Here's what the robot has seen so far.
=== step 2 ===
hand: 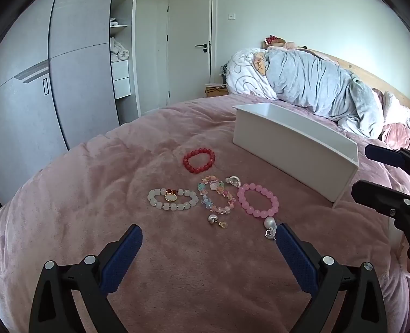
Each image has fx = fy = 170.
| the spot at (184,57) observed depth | 192.0 centimetres |
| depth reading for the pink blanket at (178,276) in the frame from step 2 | 14.9 centimetres |
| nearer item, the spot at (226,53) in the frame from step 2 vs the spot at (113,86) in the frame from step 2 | the spot at (113,86) in the frame from step 2 |
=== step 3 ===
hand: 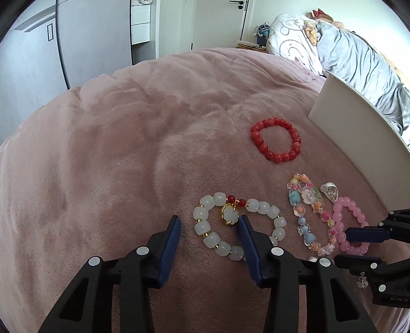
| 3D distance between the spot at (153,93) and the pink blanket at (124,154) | 10.6 centimetres |
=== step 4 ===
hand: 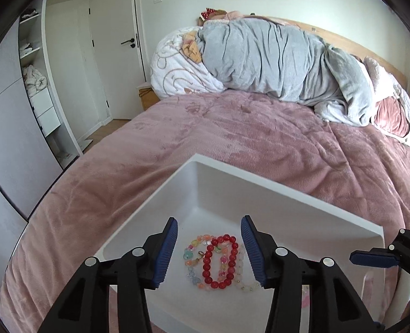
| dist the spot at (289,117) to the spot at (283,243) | 50.3 centimetres |
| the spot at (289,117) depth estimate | 55.4 centimetres |
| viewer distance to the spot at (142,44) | 124.3 centimetres |
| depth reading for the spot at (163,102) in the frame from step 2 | 253.5 centimetres |
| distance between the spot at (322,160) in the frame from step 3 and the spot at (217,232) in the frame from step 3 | 16.7 centimetres |
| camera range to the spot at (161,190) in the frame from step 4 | 17.5 centimetres |
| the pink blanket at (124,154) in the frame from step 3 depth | 13.7 centimetres |
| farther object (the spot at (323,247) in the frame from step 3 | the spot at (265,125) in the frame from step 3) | the spot at (265,125) in the frame from step 3 |
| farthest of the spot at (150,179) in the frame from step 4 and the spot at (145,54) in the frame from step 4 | the spot at (145,54) in the frame from step 4 |
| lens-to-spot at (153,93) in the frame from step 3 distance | 19.9 centimetres |
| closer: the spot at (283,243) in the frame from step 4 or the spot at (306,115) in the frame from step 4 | the spot at (283,243) in the frame from step 4 |
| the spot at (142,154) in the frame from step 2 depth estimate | 34.7 centimetres |
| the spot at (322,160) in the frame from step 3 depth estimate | 17.4 centimetres |
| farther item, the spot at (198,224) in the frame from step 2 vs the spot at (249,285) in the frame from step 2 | the spot at (198,224) in the frame from step 2 |
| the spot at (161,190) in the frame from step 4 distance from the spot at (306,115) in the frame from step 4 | 63.7 centimetres |
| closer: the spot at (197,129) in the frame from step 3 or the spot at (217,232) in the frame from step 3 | the spot at (217,232) in the frame from step 3 |
